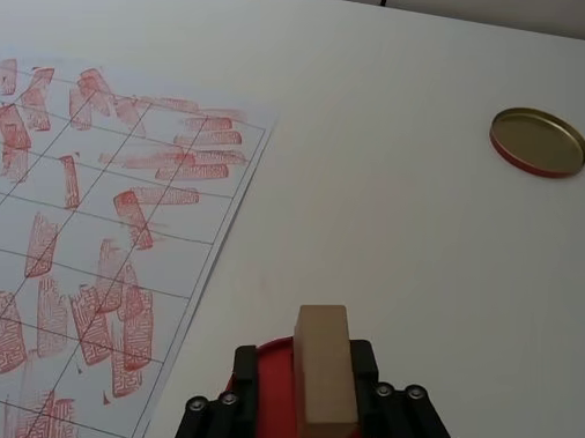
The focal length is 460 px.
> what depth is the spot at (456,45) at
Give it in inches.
15.2
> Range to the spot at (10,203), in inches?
9.5
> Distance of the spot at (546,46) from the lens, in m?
0.401
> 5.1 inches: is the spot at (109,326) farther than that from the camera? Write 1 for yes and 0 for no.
1
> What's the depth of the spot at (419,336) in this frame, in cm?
22.0
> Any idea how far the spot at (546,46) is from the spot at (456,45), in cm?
8.5
